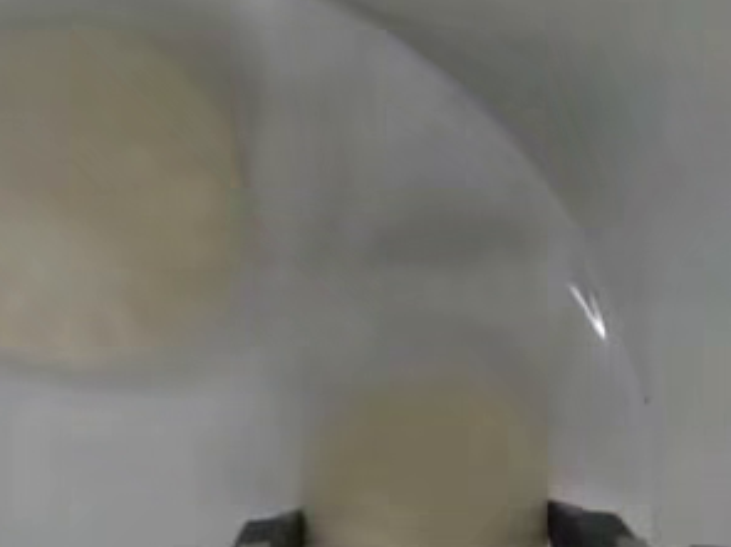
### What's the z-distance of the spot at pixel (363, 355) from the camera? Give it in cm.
23.8

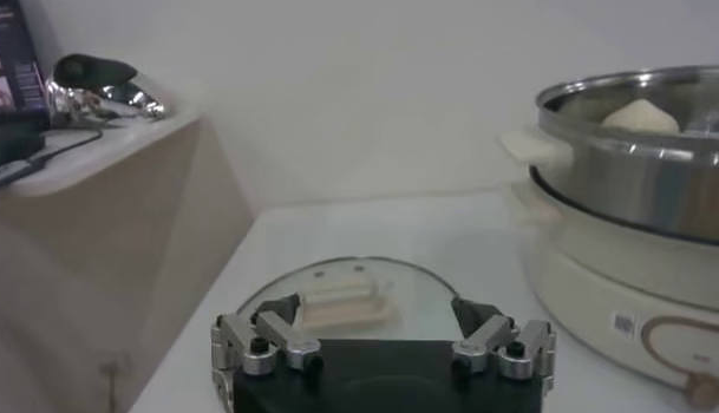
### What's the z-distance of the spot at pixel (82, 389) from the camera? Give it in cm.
107.8

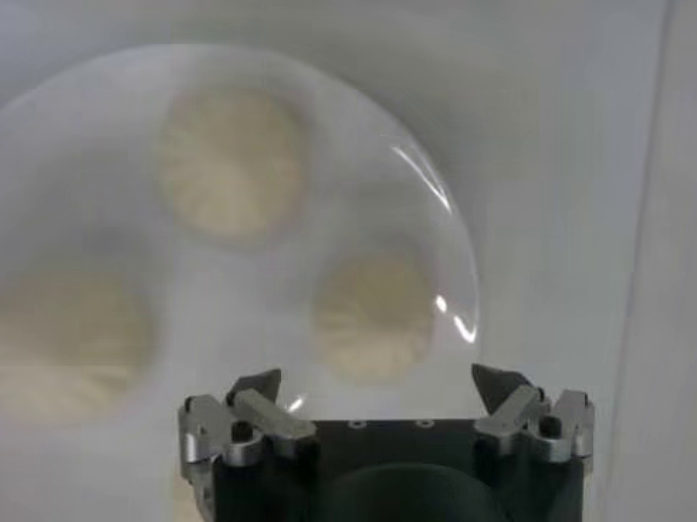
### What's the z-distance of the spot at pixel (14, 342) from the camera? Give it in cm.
24.8

